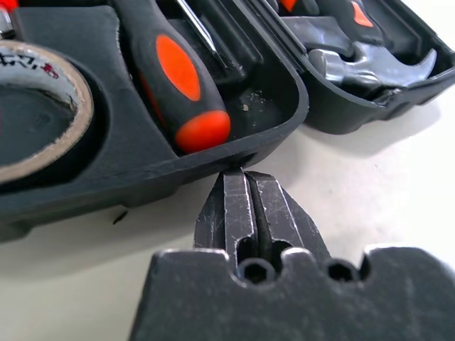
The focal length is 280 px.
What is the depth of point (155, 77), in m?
0.104
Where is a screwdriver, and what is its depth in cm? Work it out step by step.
Pixel: (185, 99)
Opposite edges: (143, 83), (198, 56)
Size in the image = sqrt((198 - 143)^2 + (83 - 56)^2) = 61 px
Real size ≈ 2.4 cm
Distance from the camera = focal length * real size / size in the image = 280 * 2.4 / 61 = 11.0 cm
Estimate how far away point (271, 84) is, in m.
0.130
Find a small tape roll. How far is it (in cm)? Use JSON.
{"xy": [30, 67], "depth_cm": 9.2}
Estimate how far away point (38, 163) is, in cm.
7.6
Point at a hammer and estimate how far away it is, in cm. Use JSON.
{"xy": [375, 69], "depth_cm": 14.7}
